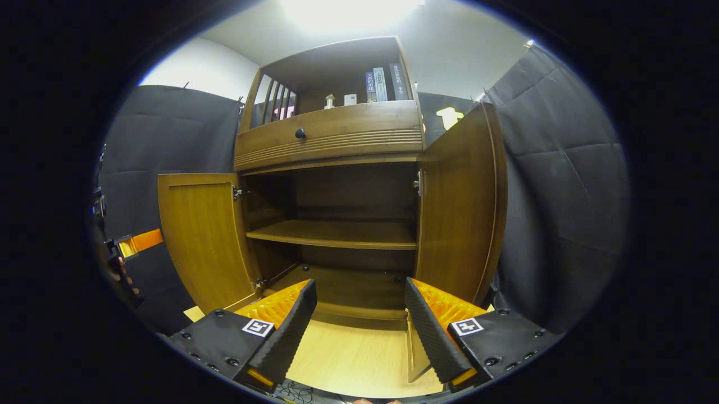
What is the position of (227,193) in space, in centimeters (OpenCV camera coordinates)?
(-41.3, -4.7, 44.6)

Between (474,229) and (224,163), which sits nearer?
(474,229)

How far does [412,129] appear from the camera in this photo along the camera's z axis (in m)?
0.35

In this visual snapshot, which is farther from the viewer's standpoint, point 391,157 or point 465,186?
point 391,157

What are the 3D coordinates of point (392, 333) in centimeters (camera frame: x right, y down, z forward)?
(10.8, 48.8, 46.3)

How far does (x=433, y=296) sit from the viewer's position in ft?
0.34

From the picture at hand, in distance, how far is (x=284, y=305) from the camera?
9.3 cm

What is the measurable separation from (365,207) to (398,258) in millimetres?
311

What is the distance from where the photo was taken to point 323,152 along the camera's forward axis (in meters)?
0.40

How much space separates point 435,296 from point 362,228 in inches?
19.57

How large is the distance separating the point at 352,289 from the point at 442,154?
66.3 cm

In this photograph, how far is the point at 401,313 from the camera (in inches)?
19.01

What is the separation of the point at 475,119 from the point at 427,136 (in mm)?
1117

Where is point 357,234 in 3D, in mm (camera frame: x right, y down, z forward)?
(-10, 93, 527)

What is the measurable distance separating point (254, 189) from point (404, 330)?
78.4 cm

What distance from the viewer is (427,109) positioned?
1.05 meters

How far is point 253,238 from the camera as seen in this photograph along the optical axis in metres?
0.56

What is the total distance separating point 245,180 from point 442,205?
1.955ft

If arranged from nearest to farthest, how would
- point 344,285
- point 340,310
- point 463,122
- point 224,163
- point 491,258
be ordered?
1. point 491,258
2. point 463,122
3. point 340,310
4. point 344,285
5. point 224,163

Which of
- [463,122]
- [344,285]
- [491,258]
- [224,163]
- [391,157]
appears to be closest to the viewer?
[491,258]

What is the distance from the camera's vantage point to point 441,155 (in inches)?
7.98

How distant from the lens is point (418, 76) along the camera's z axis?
1.05 meters

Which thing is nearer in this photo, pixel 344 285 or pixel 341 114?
pixel 341 114
